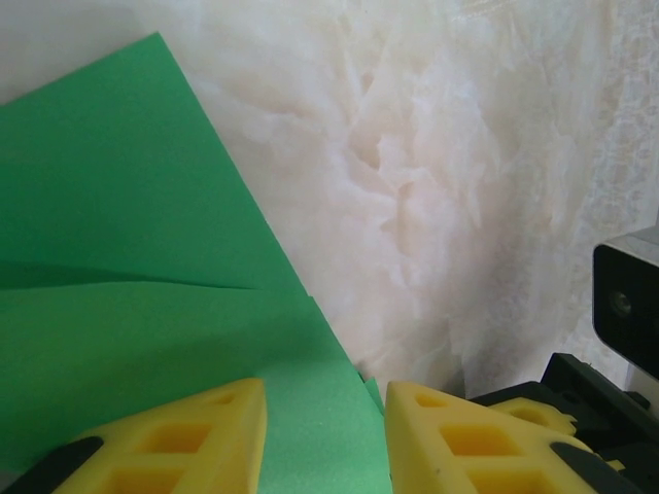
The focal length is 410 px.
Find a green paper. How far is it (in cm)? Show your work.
Location: (119, 179)
Edges: (151, 36), (151, 279)
Size in pixels = 279 - 36 = 243 px
True size ~ 4.2 cm
Distance from the camera = focal length * true size / size in pixels = 410 * 4.2 / 243 = 7.1 cm
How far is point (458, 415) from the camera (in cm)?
7.2
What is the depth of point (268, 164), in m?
0.09
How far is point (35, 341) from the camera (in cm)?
6.2
